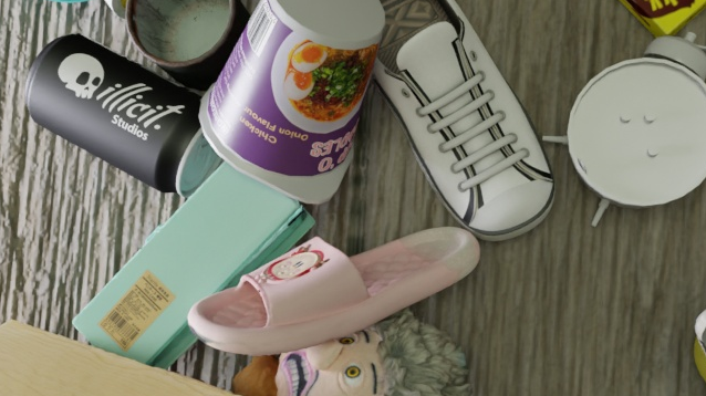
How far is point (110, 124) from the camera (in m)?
0.752
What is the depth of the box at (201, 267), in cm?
76.0
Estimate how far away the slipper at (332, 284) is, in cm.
72.5
